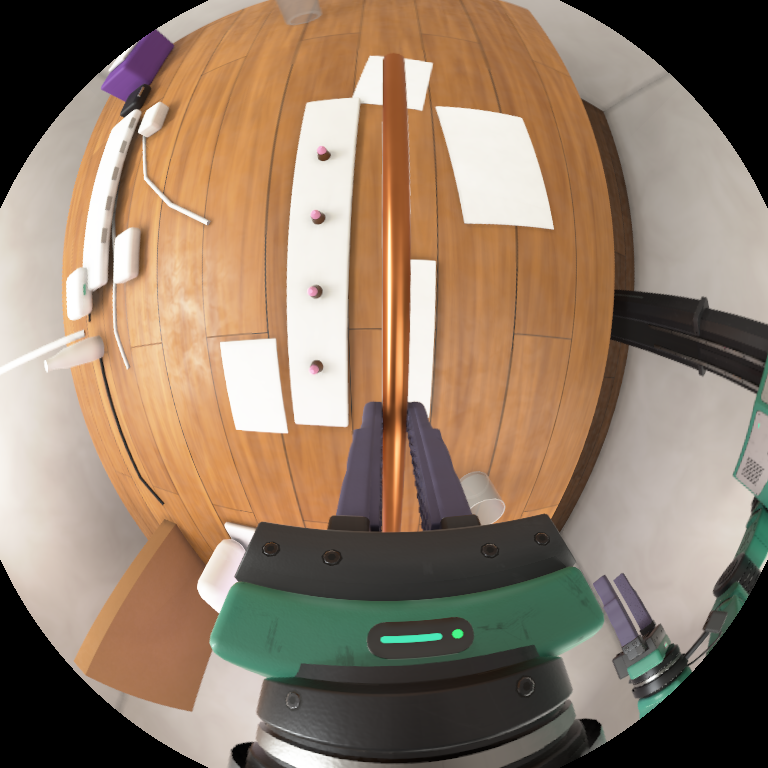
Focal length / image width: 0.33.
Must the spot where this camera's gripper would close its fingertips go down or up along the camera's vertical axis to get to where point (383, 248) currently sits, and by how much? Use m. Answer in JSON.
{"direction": "up", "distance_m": 0.092}

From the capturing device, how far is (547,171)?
28.7cm

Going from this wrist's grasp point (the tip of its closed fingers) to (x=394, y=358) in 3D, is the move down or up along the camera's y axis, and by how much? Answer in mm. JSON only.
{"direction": "up", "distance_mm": 33}

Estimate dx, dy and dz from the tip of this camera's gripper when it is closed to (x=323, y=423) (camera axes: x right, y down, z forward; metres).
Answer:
(-0.114, 0.051, 0.270)

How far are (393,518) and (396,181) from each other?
0.226 meters

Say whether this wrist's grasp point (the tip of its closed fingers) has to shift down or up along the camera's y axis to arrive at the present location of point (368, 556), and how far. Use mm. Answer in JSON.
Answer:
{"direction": "down", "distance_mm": 20}

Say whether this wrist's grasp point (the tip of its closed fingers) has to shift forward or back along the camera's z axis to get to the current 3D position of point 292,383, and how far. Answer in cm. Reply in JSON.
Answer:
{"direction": "forward", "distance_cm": 24.6}

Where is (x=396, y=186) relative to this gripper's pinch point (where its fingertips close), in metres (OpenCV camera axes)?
(0.000, -0.125, -0.059)

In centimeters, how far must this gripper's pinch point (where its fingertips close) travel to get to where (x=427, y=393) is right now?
26.1

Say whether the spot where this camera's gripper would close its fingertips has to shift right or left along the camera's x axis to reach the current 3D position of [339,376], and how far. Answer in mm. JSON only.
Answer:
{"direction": "left", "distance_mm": 79}

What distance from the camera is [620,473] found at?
113.3 cm

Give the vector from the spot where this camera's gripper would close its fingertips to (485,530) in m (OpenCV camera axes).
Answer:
(0.019, 0.018, -0.113)

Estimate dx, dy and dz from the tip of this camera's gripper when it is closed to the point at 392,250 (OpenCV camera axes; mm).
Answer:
(-2, -89, -46)

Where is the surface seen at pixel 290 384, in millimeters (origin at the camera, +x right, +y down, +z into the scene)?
(-163, 1, 425)

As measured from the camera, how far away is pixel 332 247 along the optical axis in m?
0.342

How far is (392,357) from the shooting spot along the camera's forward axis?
140mm

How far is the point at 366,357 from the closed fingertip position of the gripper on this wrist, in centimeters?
25.3

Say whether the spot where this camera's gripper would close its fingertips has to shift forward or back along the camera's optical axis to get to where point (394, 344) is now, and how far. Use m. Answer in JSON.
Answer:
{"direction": "back", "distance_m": 0.030}
